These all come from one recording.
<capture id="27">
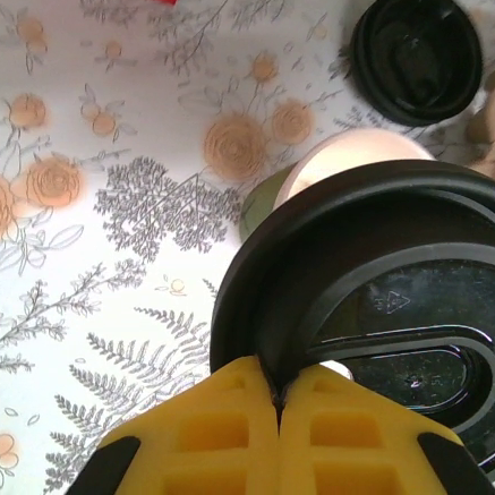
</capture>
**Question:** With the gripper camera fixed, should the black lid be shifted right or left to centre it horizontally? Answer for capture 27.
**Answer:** left

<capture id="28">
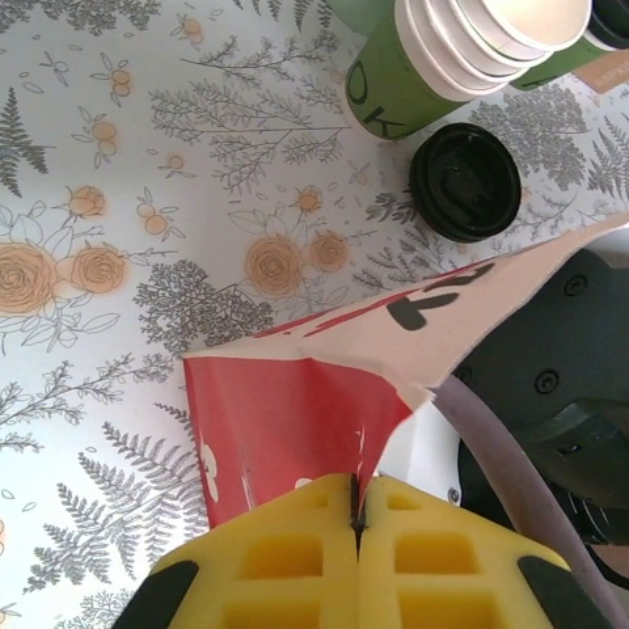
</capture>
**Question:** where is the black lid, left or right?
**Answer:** right

